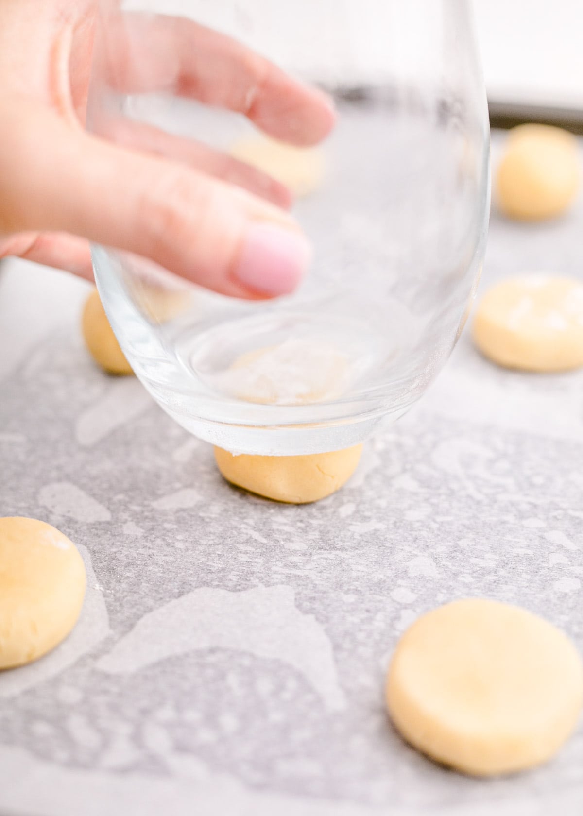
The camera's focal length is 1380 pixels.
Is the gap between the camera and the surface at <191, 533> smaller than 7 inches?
No

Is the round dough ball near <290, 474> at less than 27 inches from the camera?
Yes

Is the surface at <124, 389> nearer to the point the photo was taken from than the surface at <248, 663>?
No

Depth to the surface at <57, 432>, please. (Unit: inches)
16.7 inches

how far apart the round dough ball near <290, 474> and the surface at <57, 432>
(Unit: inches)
3.4 inches

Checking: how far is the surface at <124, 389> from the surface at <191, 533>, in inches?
3.4 inches

